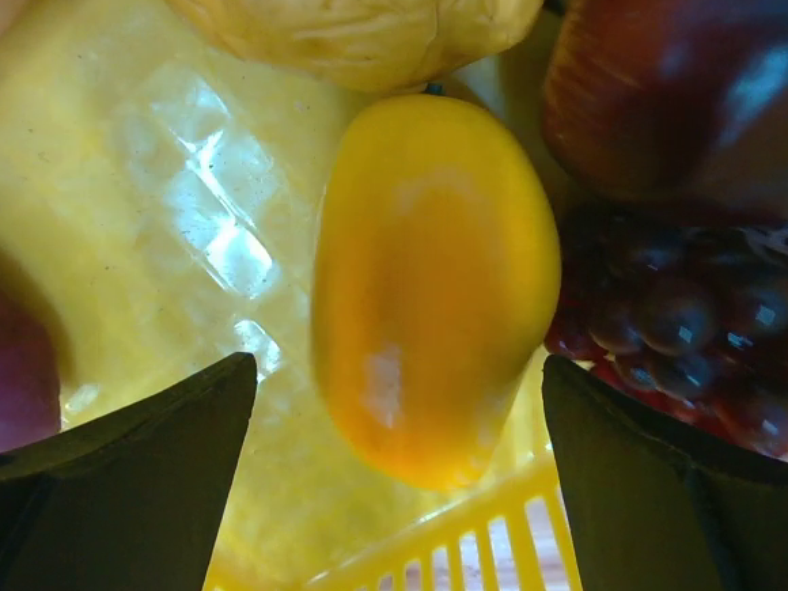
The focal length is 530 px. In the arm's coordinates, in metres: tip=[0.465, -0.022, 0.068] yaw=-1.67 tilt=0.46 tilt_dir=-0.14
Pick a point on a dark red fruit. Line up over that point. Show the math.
Dark red fruit: pixel (675, 313)
Spot straight below the gripper: (397, 368)
Offset right in the image ≈ 0.065 m
Offset up in the image ≈ 0.026 m
Image right, in the arm's axes = (cos(yaw), sin(yaw)) = (cos(-1.67), sin(-1.67)) = (-0.099, -0.995)
Image up, in the arm's axes = (-sin(yaw), cos(yaw)) = (0.995, -0.099)
Move = offset right × image right + offset up × image up = 0.065 × (-0.099, -0.995) + 0.026 × (0.995, -0.099) = (0.019, -0.067) m
Target = tip + move = (0.465, -0.022) + (0.019, -0.067) = (0.484, -0.089) m
Distance to move = √(0.019² + (-0.067)²) = 0.070 m
Lined up before moving (within 0.02 m)? 0.070 ≥ 0.02, so no
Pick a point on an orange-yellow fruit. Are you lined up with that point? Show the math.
Orange-yellow fruit: pixel (434, 295)
Spot straight below the gripper: (397, 368)
Offset right in the image ≈ 0.009 m
Offset up in the image ≈ 0.030 m
Image right, in the arm's axes = (cos(yaw), sin(yaw)) = (cos(-1.67), sin(-1.67)) = (-0.099, -0.995)
Image up, in the arm's axes = (-sin(yaw), cos(yaw)) = (0.995, -0.099)
Move = offset right × image right + offset up × image up = 0.009 × (-0.099, -0.995) + 0.030 × (0.995, -0.099) = (0.029, -0.012) m
Target = tip + move = (0.465, -0.022) + (0.029, -0.012) = (0.494, -0.034) m
Distance to move = √(0.029² + (-0.012)²) = 0.031 m
Lined up (within 0.02 m)? 0.031 ≥ 0.02, so no
